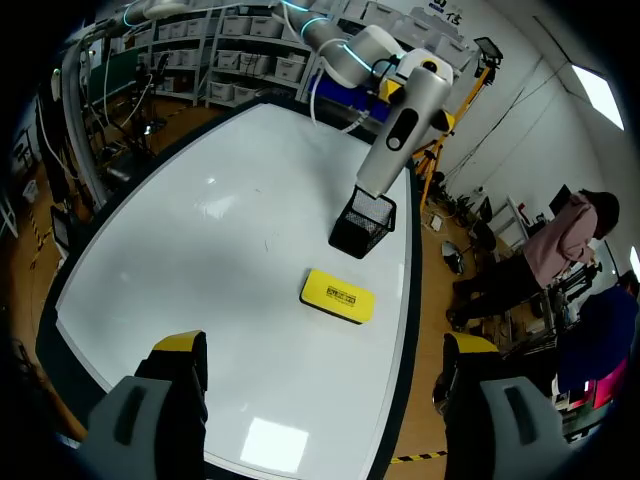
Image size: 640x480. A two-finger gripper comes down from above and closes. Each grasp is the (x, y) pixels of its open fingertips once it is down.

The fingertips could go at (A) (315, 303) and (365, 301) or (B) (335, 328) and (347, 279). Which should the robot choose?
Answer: B

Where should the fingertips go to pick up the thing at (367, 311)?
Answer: [[332, 328], [345, 278]]

